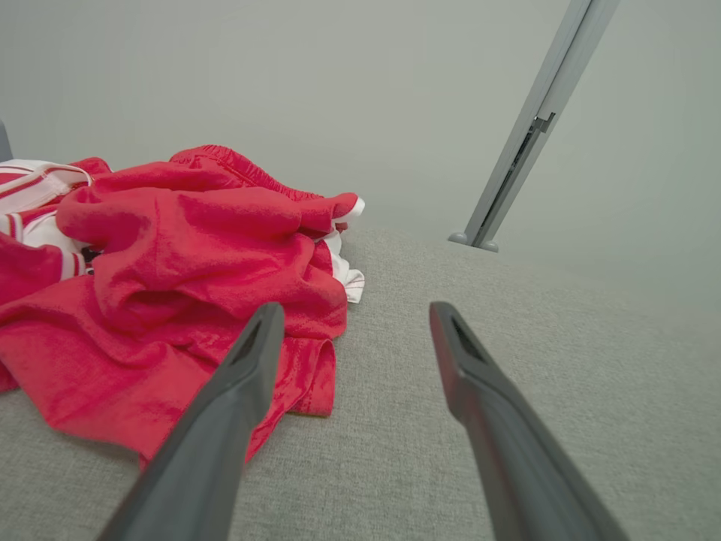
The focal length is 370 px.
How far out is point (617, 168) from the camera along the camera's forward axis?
0.69 metres

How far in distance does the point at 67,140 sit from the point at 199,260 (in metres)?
0.77

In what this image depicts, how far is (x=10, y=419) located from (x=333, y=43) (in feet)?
2.10

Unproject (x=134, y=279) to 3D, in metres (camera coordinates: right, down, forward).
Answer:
(-0.104, 0.004, 0.168)

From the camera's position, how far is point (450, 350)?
8.6cm

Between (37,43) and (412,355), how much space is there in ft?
2.74

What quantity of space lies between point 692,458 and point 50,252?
0.41 m

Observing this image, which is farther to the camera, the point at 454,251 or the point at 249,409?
the point at 454,251

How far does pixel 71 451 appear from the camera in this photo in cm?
15.3

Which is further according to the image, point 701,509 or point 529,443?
point 701,509

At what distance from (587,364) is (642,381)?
52 mm

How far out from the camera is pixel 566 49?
0.60 meters

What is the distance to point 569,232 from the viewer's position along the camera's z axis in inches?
30.34

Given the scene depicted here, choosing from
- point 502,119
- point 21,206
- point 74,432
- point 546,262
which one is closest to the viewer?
point 74,432

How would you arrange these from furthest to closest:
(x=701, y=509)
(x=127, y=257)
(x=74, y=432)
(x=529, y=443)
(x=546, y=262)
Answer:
(x=546, y=262)
(x=701, y=509)
(x=127, y=257)
(x=74, y=432)
(x=529, y=443)

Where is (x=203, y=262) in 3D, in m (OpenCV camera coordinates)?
(-0.077, -0.004, 0.181)

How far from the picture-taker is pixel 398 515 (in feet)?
0.53

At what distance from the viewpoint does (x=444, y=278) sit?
13.48 inches

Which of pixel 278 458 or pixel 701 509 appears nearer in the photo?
pixel 278 458

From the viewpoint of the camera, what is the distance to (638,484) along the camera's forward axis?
0.20 m

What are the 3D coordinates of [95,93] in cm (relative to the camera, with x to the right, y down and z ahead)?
(-48.1, -32.1, 66.4)

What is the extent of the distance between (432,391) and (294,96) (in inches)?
23.61

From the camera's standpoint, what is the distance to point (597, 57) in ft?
1.97
